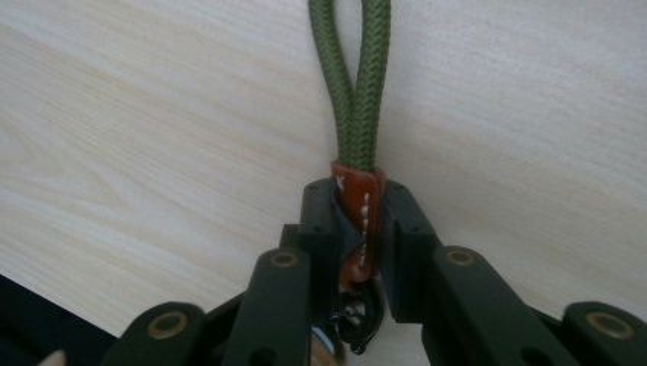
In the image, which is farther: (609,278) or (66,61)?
(66,61)

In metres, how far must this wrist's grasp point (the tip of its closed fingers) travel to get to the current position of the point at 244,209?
0.04

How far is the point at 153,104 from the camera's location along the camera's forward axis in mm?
124

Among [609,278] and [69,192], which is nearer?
[609,278]

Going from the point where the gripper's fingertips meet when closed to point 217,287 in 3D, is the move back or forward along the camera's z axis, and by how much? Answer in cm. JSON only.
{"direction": "forward", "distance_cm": 2.3}

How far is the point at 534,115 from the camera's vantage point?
100 mm

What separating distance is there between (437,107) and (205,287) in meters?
0.11

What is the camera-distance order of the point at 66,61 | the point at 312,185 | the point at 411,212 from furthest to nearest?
the point at 66,61 > the point at 312,185 > the point at 411,212

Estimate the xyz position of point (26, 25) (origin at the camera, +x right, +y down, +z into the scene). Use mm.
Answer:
(-114, -61, 127)

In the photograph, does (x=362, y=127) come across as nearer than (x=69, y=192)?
Yes

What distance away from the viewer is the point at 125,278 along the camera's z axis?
143mm

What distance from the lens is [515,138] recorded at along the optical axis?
0.10 m

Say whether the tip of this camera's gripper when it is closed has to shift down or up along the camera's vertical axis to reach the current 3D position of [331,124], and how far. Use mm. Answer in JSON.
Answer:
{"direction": "up", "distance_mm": 26}

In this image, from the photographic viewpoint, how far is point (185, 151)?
0.411 ft

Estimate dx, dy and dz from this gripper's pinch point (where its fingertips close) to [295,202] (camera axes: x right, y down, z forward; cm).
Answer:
(-1.9, 0.0, 0.8)

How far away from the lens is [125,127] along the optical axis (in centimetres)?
12.8

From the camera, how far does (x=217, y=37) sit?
114mm

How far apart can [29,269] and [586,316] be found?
20.6 cm

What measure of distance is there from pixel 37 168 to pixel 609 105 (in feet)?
0.69

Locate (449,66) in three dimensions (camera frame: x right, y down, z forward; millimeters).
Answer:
(39, -36, 102)

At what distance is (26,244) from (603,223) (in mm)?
228

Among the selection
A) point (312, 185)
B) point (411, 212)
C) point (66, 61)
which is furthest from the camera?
point (66, 61)

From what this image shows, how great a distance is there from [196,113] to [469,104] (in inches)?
3.69

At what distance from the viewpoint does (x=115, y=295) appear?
0.480 ft

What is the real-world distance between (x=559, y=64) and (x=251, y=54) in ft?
0.31

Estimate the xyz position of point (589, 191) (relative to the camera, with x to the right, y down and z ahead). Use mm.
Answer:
(82, 3, 101)

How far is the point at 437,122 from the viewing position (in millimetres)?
106
